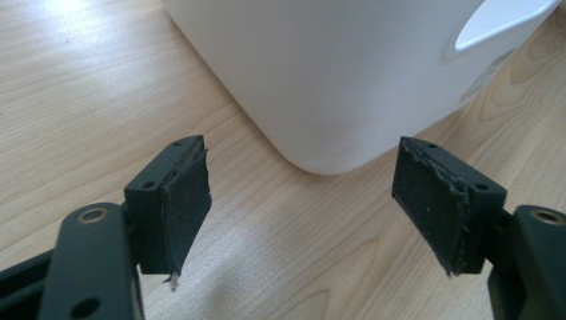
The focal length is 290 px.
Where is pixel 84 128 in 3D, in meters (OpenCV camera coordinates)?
(-0.121, -0.019, 0.175)

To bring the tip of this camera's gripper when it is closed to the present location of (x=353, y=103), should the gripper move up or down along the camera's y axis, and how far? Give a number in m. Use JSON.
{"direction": "up", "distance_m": 0.018}

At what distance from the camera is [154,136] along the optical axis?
7.01 inches

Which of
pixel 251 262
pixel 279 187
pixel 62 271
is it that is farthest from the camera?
pixel 279 187

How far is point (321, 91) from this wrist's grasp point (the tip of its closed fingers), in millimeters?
25

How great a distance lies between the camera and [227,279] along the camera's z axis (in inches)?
5.39

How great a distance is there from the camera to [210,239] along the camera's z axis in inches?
5.77

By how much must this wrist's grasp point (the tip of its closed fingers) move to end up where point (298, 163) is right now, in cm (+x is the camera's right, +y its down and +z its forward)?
(0.4, 0.6, 5.3)

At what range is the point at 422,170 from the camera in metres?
0.091

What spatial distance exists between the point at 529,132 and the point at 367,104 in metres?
0.188

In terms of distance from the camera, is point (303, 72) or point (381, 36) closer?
point (381, 36)

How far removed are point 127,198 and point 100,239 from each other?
0.013 m

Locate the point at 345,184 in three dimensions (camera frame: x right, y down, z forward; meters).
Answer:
(0.037, 0.015, 0.174)

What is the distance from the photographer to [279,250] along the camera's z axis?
14.8 cm

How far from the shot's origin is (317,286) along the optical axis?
0.459 feet

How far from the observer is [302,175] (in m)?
0.175

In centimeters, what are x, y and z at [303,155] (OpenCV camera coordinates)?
(1.1, -0.3, 15.2)

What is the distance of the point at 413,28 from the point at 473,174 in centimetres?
4.8

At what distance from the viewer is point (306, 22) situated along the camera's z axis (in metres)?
0.097

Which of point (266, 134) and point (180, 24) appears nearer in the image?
point (266, 134)

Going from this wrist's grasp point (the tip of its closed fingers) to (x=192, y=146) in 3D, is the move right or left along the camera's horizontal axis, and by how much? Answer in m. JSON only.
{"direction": "left", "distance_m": 0.035}

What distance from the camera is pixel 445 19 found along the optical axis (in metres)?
0.092

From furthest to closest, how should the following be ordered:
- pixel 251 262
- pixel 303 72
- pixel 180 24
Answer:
pixel 180 24
pixel 251 262
pixel 303 72

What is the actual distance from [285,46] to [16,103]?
18.0 centimetres

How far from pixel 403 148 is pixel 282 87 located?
5.9 cm

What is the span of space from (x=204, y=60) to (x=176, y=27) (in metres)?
0.062
